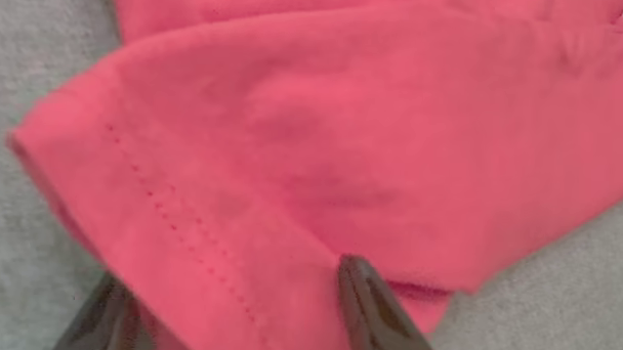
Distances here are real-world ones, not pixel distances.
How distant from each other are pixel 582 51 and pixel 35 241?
0.236m

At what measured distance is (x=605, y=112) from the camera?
9.79 inches

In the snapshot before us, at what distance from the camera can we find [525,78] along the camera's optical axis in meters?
0.211

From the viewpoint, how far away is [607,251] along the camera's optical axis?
0.765ft

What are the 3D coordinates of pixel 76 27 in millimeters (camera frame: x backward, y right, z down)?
(-107, -51, -32)

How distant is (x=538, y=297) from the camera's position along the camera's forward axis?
0.191m

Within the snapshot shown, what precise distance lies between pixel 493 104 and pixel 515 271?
6.0 cm

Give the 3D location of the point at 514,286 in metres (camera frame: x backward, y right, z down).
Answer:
(-0.183, 0.071, 0.039)

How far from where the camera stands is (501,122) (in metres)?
0.192

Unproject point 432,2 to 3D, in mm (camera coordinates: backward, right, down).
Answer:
(-186, 41, -58)

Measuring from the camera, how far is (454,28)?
0.184 metres

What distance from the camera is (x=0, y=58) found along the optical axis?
9.4cm

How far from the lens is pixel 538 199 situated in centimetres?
19.8

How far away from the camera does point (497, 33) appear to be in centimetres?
20.4

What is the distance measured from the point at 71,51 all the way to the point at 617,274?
23.6cm
